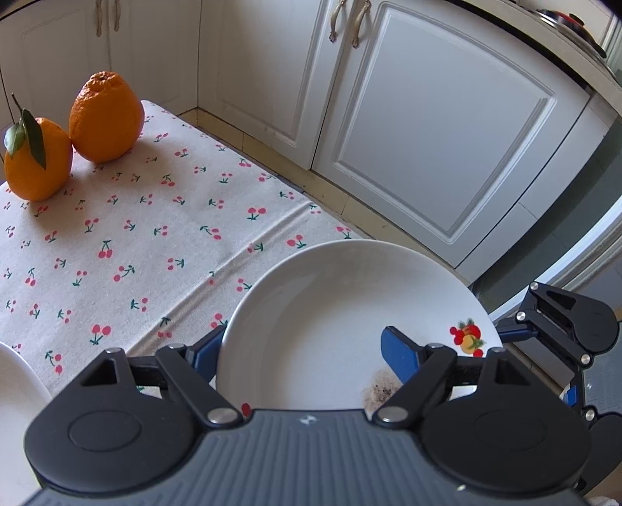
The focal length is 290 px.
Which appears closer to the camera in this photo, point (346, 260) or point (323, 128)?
point (346, 260)

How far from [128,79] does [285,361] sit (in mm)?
1089

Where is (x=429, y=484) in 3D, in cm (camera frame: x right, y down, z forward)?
(2.2, 4.1, 3.8)

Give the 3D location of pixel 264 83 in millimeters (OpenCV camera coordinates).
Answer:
(-141, -584, 810)

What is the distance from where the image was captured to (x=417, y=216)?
812 millimetres

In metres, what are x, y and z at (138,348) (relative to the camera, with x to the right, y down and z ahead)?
(-0.102, 0.052, 0.147)

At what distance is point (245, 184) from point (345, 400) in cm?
19.0

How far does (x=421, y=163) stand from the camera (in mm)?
695

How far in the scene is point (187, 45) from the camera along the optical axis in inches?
31.56

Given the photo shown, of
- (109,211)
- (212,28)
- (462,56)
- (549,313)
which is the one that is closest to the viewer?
(549,313)

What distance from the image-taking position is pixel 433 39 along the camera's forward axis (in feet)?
1.502

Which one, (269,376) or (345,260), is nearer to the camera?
(269,376)

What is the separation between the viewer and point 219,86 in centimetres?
93.8

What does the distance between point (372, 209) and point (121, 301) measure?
83.5 centimetres

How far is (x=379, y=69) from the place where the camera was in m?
0.590

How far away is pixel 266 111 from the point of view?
89.3 cm

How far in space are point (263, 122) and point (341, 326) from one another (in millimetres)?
954

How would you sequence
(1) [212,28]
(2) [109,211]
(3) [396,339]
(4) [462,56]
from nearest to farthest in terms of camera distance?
(3) [396,339] < (2) [109,211] < (4) [462,56] < (1) [212,28]

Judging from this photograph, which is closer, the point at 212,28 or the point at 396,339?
the point at 396,339

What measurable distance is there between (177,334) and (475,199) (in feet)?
2.456

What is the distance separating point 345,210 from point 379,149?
0.276m

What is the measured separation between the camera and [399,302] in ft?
0.577

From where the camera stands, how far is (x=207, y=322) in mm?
169
